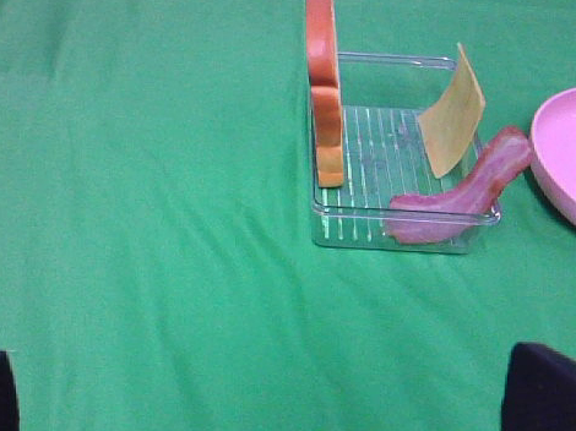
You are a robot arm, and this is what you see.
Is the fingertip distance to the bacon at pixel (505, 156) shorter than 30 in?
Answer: yes
